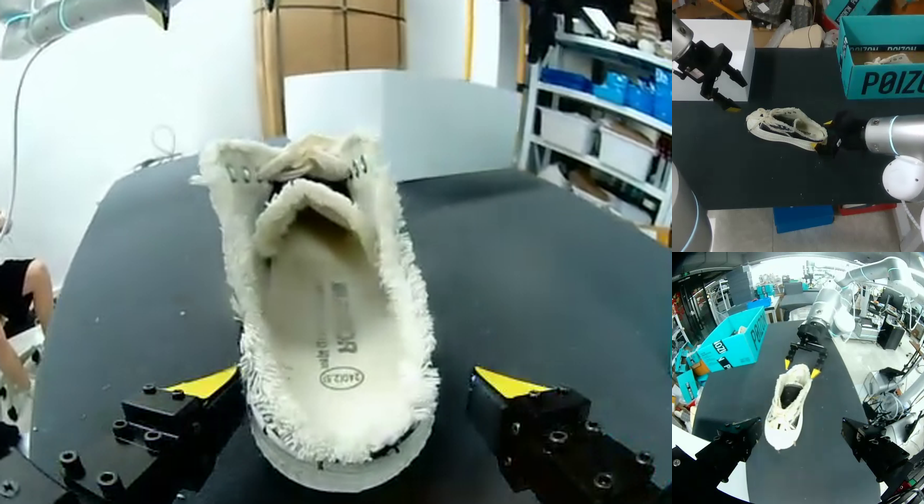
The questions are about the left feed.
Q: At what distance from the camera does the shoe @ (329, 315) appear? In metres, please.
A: 0.129 m.
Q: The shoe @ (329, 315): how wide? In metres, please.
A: 0.071 m.
